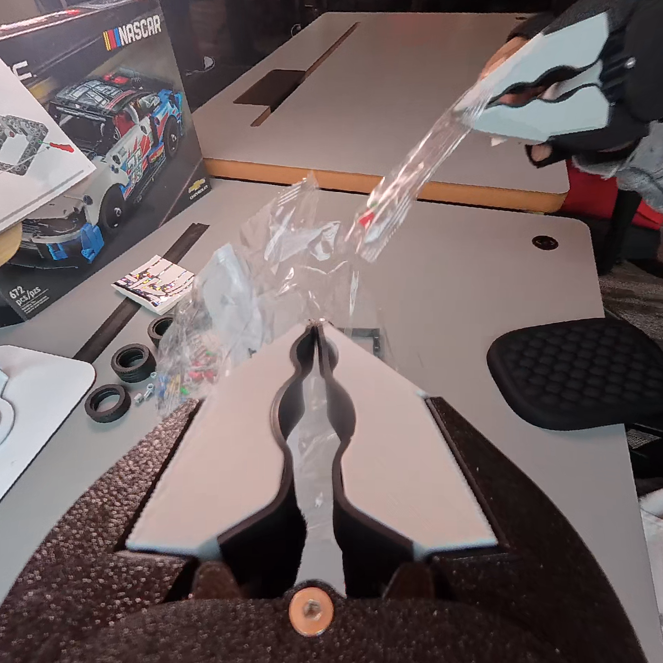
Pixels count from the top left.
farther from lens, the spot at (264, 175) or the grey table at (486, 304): the spot at (264, 175)
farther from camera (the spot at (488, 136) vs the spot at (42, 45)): the spot at (488, 136)
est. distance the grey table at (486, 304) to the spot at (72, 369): 513 millimetres
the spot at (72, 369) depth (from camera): 443 millimetres
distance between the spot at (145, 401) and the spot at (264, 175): 482 millimetres
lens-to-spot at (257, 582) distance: 284 millimetres
